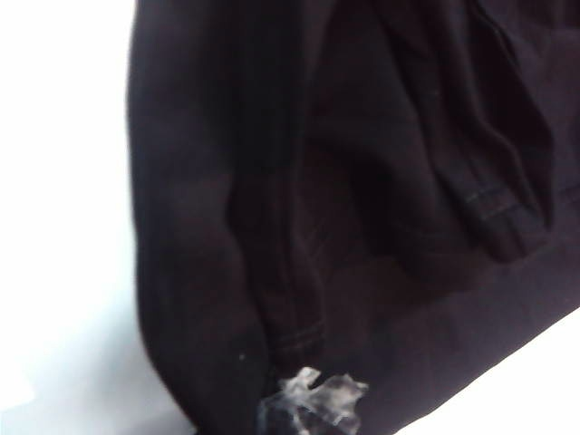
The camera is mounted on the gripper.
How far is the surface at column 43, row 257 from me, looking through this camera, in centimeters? Roughly 9.5 centimeters.
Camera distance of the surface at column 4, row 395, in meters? Roughly 0.092 meters.
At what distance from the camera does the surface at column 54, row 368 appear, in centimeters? Roughly 9.8 centimeters.
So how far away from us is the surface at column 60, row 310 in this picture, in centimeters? Roughly 9.8 centimeters.
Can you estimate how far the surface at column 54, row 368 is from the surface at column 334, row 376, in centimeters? Roughly 8.2 centimeters.
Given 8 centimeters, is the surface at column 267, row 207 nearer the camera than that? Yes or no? No.
